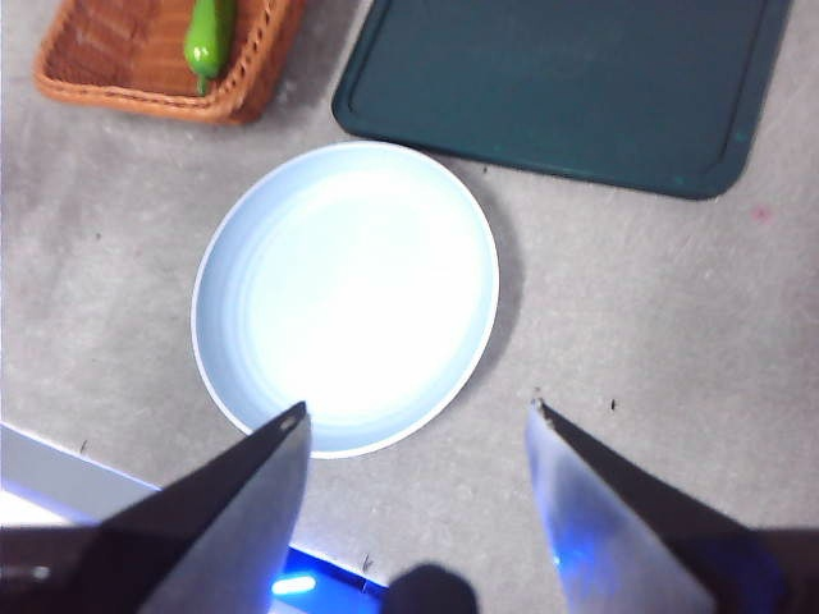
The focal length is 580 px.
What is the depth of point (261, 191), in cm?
38.4
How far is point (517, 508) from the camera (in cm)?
31.0
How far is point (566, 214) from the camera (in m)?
0.347
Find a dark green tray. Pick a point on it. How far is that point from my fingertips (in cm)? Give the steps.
Where the fingertips would meet: pixel (419, 416), depth: about 13.4 cm
Dark green tray: pixel (563, 83), depth: about 36.8 cm
Ahead = object depth - fingertip depth = 36.8 - 13.4 = 23.4 cm
Right of the fingertips: about 9.1 cm
Down from the fingertips: about -16.7 cm
Total distance = sqrt(ahead^2 + right^2 + down^2) = sqrt(23.4^2 + 9.1^2 + (-16.7)^2) = 30.2 cm
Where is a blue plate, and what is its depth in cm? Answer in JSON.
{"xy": [347, 294], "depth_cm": 37.2}
